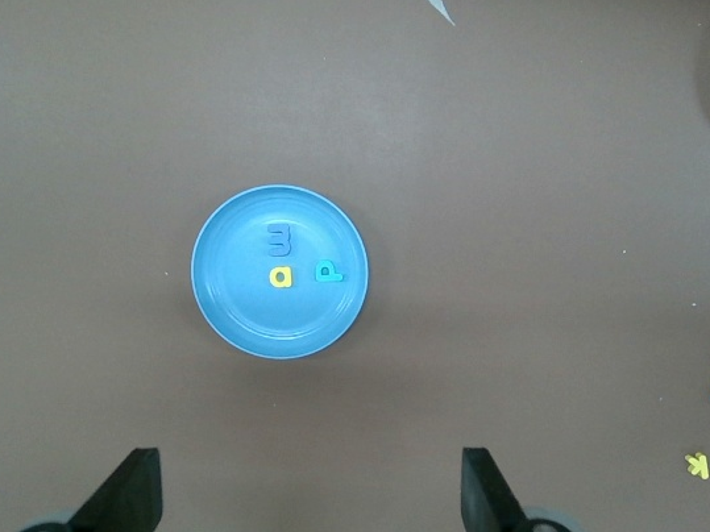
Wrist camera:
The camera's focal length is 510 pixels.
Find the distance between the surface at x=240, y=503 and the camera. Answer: Close to 631 mm.
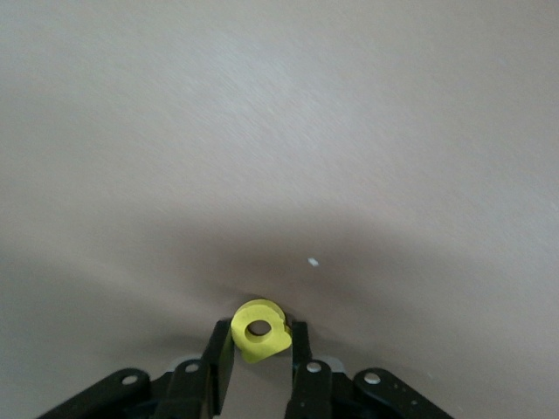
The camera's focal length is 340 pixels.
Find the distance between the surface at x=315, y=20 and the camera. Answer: Close to 149 mm.
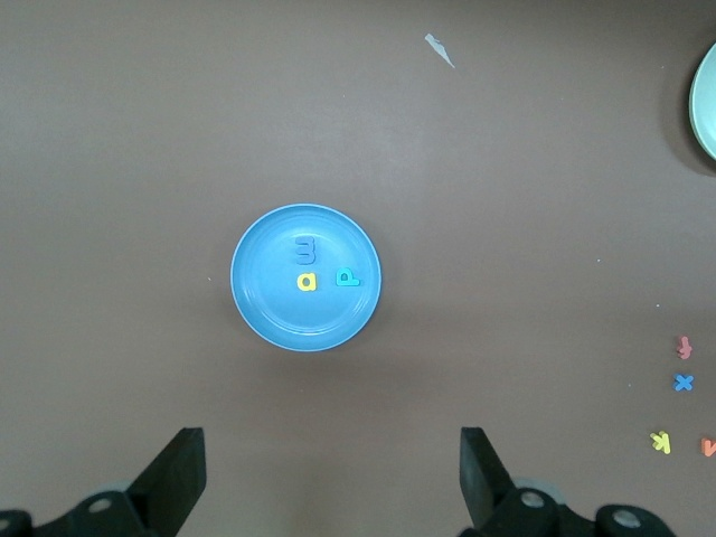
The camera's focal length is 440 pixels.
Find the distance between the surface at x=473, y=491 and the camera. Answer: Close to 133 mm.
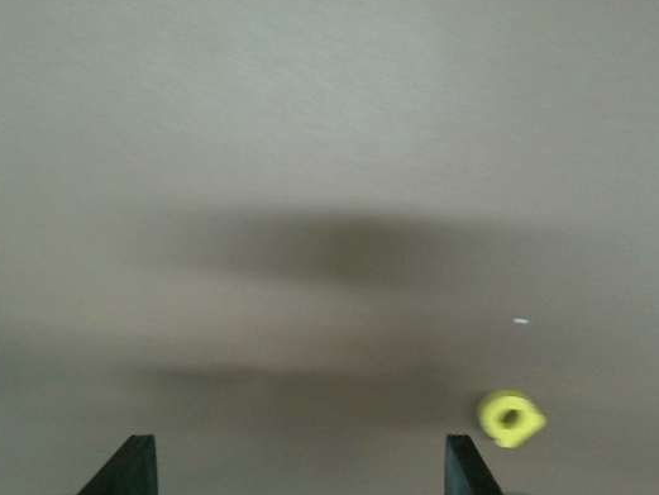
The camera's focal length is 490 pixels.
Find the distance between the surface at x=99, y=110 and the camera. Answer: Close to 220 mm.
